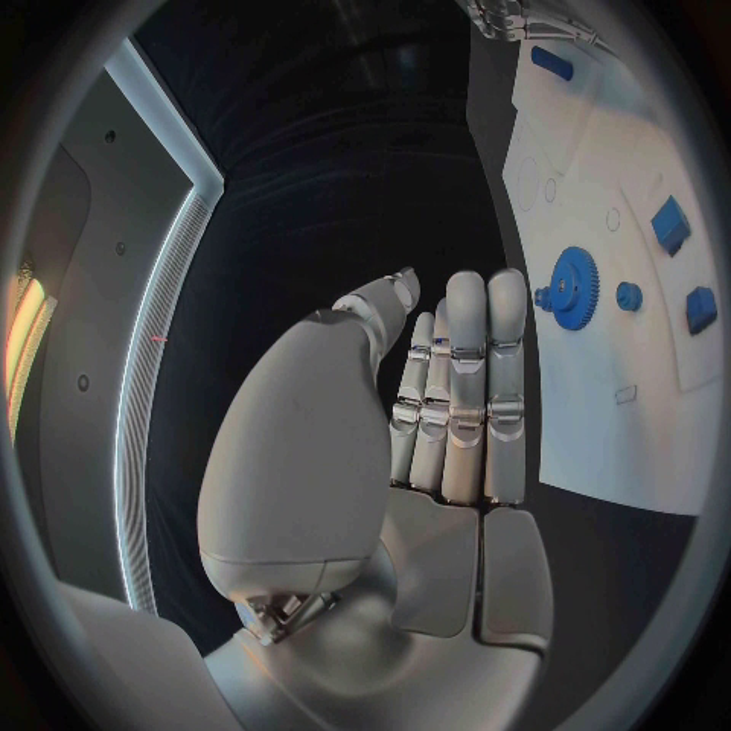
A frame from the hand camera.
Pixel column 517, row 181 or pixel column 451, row 224: which one is farther away from the camera? Reply in plain English.
Answer: I think pixel column 451, row 224.
Pixel column 195, row 460 — depth? Reply in plain English.
Answer: The camera is 31.8 inches from pixel column 195, row 460.
Out of pixel column 347, row 238 and pixel column 277, row 220, which is closer in? Reply in plain English.
Answer: Pixel column 347, row 238, it seems.
i need the depth for pixel column 213, row 381
Reply in plain English.
Answer: 32.2 inches.
What is the distance between the camera and pixel column 509, row 252? Reply in plain English.
Answer: Around 11.1 inches.
Find the real distance, not the image one, between pixel column 277, row 220 and pixel column 517, row 181. Reply in plain English.
Answer: Roughly 37.2 inches.
How far off is pixel column 509, row 252 from pixel column 213, row 381? Reply in plain English.
Answer: That's roughly 44.5 inches.
